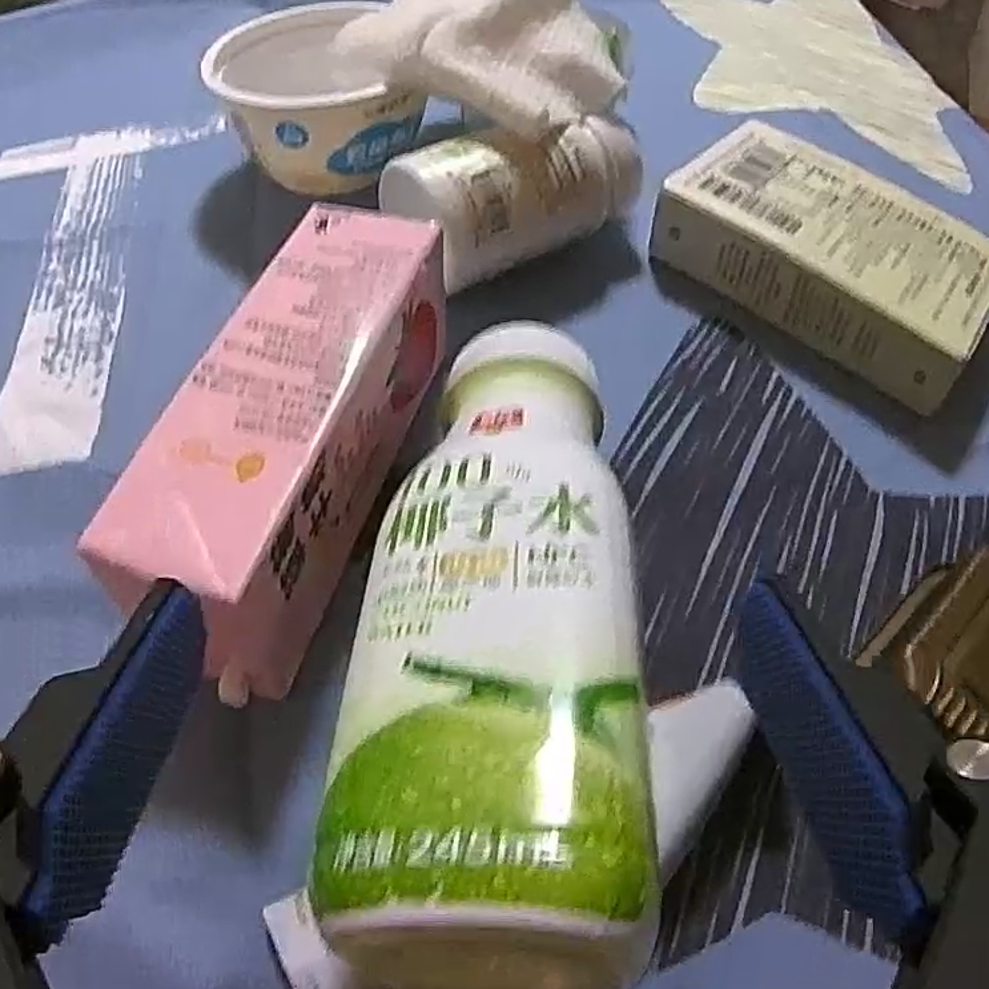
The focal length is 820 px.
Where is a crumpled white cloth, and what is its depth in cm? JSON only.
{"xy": [482, 41], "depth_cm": 26.3}
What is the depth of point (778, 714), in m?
0.10
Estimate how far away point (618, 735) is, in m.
0.11
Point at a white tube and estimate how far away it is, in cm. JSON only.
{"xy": [688, 754], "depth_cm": 14.4}
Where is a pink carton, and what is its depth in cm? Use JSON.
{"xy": [266, 441], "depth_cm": 16.8}
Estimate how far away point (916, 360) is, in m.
0.23
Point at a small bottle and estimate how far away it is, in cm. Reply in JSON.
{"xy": [482, 201], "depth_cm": 24.4}
